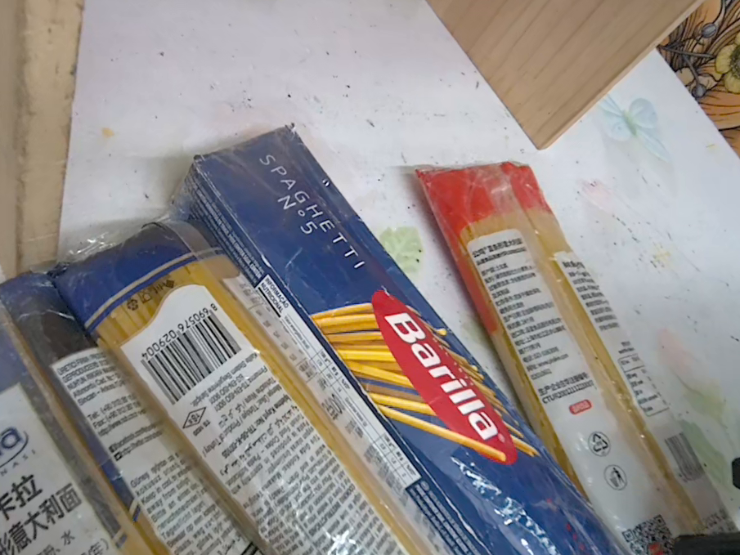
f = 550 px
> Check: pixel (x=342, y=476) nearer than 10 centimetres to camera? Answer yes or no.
no
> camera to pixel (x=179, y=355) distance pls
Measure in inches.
7.1 inches
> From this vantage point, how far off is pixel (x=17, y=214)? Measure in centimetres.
15.8 centimetres
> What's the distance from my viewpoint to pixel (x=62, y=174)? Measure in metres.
0.154 metres
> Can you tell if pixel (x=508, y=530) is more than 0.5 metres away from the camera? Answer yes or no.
no
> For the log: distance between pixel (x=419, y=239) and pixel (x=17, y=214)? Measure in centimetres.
22.5 centimetres
